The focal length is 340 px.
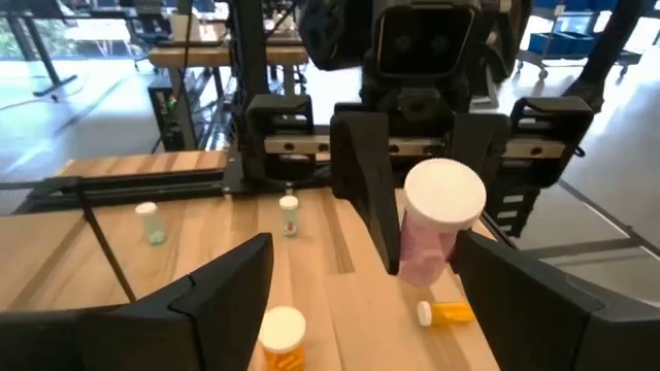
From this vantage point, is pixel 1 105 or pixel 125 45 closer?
pixel 1 105

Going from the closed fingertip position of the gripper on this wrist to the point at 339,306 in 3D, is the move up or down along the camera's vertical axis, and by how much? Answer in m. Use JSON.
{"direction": "down", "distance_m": 0.126}

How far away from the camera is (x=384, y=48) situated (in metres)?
0.177

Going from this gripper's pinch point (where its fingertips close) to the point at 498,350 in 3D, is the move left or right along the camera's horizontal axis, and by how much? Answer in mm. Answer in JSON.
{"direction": "right", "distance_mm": 32}

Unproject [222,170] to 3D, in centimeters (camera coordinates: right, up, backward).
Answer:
(-21.3, 3.5, -64.0)

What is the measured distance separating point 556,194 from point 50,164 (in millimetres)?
3299

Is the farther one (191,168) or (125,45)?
(125,45)

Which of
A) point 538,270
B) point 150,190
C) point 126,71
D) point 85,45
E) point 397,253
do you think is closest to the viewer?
point 538,270

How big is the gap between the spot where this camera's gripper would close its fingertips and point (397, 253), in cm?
3.8

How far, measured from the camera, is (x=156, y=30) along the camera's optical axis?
3177 millimetres

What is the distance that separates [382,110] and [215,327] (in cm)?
15.4

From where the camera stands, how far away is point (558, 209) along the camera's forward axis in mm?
2000

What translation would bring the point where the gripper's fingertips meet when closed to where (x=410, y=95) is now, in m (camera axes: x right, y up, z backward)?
(0.032, 0.070, -0.073)

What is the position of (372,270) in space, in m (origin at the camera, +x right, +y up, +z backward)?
(0.054, -0.113, -0.459)

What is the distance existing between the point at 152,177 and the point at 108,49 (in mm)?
3755

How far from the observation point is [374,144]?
0.170 meters

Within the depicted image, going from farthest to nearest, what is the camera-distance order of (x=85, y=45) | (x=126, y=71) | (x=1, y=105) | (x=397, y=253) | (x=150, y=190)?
(x=126, y=71) > (x=85, y=45) > (x=1, y=105) > (x=150, y=190) > (x=397, y=253)

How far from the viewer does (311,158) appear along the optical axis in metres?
0.222

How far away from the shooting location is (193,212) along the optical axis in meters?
0.558

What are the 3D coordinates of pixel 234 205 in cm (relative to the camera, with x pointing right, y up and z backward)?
(-17.1, -2.9, -57.7)

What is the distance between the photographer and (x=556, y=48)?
140.33 inches

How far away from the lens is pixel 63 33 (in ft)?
10.670

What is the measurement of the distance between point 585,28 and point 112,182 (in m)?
4.731

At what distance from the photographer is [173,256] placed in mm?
474

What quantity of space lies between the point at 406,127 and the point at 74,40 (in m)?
4.359

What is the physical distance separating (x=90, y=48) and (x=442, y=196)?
4403 millimetres

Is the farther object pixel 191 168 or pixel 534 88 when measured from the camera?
pixel 534 88
